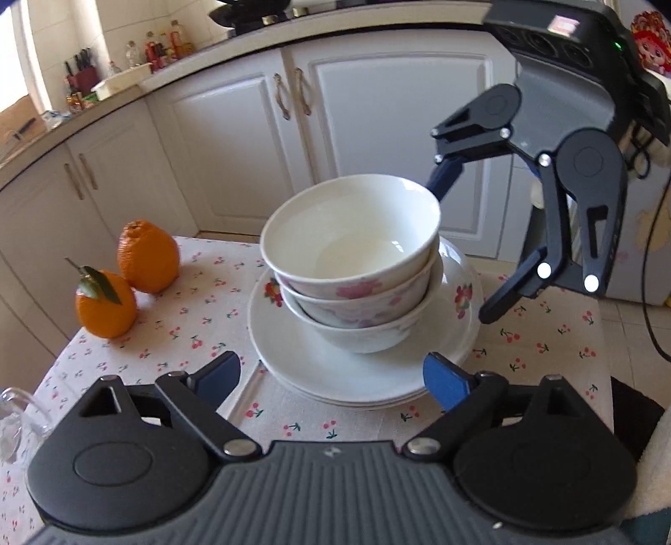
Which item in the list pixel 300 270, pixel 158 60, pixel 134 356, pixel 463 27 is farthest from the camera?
pixel 158 60

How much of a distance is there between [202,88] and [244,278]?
0.841 m

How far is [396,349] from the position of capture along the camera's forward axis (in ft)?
0.732

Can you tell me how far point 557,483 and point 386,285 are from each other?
126 millimetres

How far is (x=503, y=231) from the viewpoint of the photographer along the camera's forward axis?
837 millimetres

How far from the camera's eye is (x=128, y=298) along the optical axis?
30.2 centimetres

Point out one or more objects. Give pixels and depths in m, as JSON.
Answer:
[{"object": "cluttered countertop", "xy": [126, 80], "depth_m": 0.806}]

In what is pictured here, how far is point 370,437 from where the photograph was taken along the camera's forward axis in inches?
7.82

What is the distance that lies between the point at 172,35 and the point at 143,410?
1711mm

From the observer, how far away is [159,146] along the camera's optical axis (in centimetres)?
102.9

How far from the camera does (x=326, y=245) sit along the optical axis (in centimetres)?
22.6

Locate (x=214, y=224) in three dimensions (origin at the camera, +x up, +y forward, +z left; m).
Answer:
(0.251, 1.289, 0.519)

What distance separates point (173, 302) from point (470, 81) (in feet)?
2.482

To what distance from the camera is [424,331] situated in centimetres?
22.9

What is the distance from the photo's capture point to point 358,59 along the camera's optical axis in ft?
2.081

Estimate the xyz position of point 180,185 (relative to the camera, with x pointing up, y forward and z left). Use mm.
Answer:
(411, 1180, 647)

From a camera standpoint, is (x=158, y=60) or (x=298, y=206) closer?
(x=298, y=206)

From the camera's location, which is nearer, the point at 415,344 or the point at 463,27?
the point at 415,344
